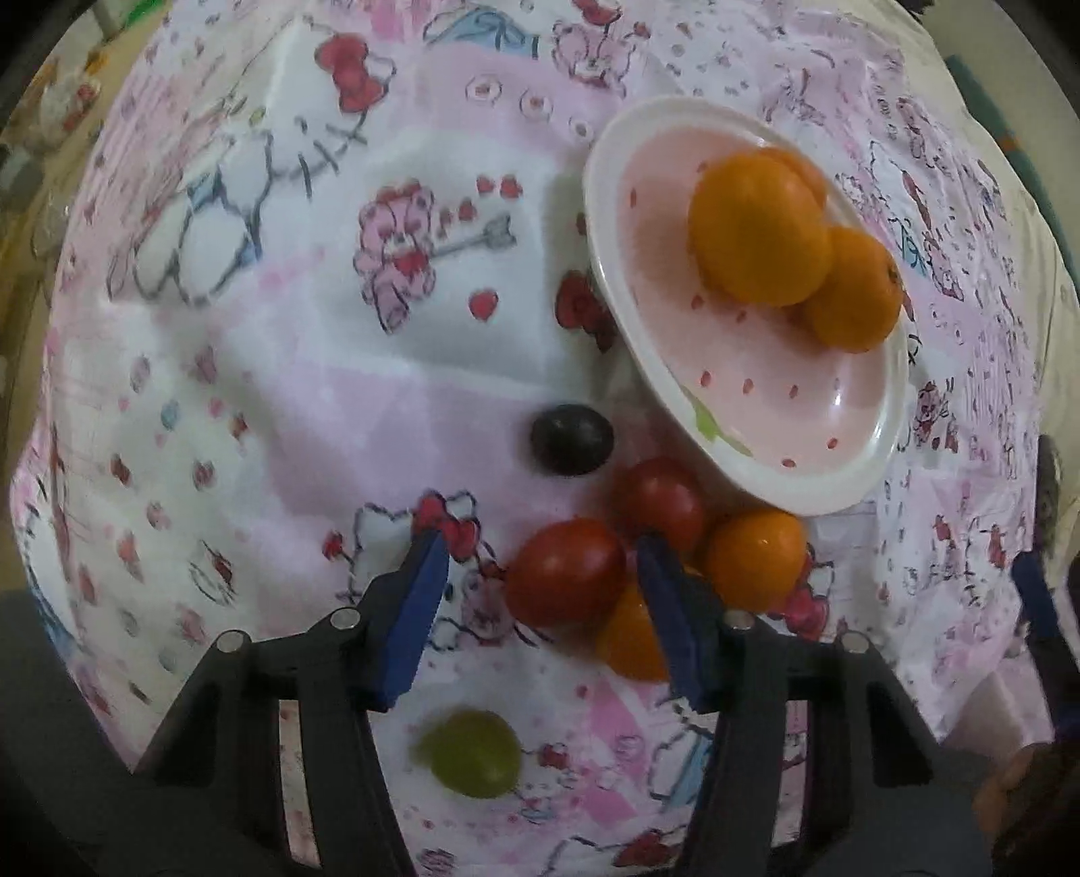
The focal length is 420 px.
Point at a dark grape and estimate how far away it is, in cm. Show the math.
Location: (571, 439)
Opposite edges: (528, 440), (615, 440)
Size in pixels = 615 - 528 = 87 px
Actual size ≈ 2.7 cm
Distance = focal length × actual size / size in pixels = 420 × 2.7 / 87 = 13.0 cm
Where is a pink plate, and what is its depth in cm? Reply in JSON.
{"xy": [775, 399], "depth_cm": 16.3}
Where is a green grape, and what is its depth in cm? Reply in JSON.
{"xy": [470, 751], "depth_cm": 9.9}
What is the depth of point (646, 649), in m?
0.111
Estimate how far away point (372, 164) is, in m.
0.114
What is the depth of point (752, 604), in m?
0.124
